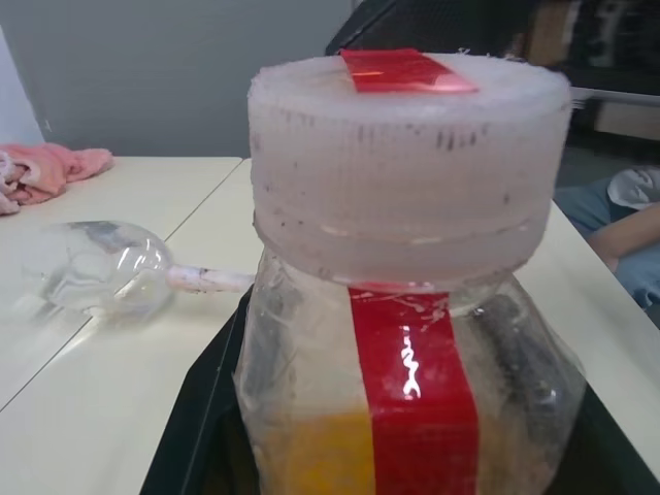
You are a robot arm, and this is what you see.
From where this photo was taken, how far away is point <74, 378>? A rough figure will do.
Its depth is about 25 centimetres.
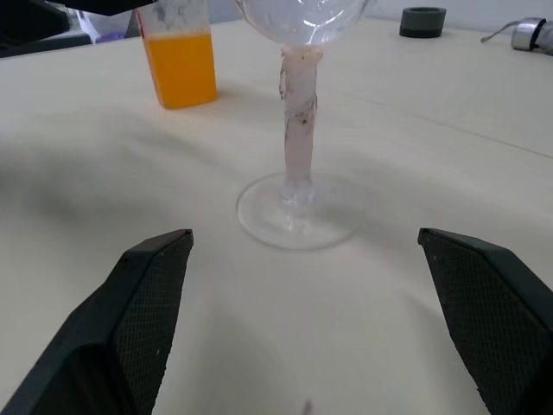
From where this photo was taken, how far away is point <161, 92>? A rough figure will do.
Its depth is about 31 centimetres.
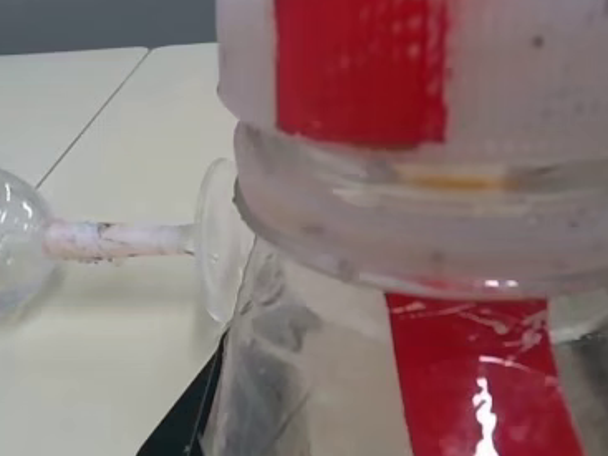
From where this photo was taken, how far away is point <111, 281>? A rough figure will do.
Its depth is about 32 centimetres.
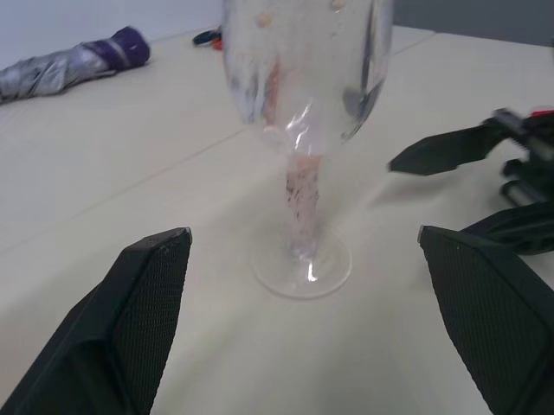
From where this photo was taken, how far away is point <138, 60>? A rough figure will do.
Its depth is about 53 centimetres.
